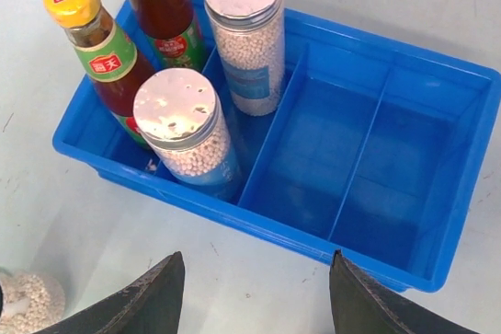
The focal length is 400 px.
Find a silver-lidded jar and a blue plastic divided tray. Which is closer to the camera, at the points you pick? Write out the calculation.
Silver-lidded jar: at (246, 18), depth ≈ 28.1 cm
Blue plastic divided tray: at (381, 149), depth ≈ 40.8 cm
Comparison: 28.1 < 40.8
Closer: silver-lidded jar
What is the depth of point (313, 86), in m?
0.427
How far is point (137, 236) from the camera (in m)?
0.408
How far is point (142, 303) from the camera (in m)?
0.096
